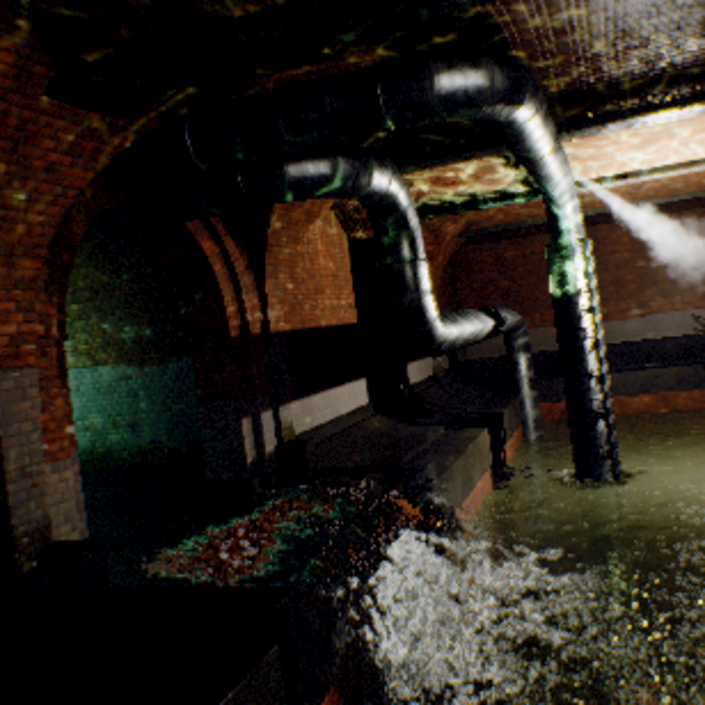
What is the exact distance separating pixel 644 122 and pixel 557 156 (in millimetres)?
1409

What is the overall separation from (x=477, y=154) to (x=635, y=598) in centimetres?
900

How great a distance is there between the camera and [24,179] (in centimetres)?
589

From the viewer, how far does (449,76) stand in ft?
20.8

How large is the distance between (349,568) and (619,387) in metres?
14.8

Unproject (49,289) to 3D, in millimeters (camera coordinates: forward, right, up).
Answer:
(6705, -2764, 595)

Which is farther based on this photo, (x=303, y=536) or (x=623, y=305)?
(x=623, y=305)

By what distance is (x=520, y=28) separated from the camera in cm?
661

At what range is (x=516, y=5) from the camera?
19.3ft

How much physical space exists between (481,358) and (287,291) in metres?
13.7

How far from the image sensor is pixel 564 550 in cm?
2038

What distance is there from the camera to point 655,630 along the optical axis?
16.0 metres

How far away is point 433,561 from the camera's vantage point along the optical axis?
984 centimetres

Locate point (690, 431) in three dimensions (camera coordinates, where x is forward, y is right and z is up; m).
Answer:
(20.41, 9.42, -2.14)

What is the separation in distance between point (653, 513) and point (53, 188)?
63.5ft

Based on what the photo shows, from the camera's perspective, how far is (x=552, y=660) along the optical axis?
1450 cm

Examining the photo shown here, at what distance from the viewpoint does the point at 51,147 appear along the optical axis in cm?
595

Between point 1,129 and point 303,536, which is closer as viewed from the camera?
point 1,129

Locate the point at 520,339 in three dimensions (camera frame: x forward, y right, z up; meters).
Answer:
(18.63, 4.31, 0.37)

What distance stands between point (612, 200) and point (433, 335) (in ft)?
33.4

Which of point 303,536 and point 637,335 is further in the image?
point 637,335

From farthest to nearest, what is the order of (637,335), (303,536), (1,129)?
(637,335), (303,536), (1,129)

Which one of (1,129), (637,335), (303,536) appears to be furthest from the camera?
(637,335)
